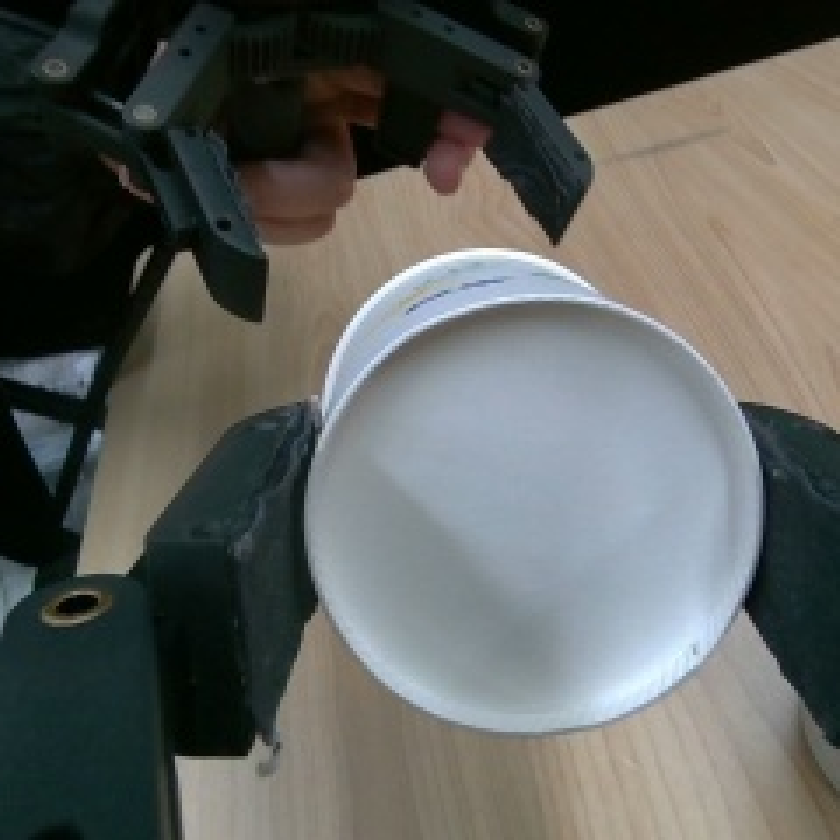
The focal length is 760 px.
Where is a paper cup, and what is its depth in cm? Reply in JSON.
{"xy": [537, 474], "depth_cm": 8.5}
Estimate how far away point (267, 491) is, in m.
0.075
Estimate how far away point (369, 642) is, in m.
0.087
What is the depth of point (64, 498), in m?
0.468
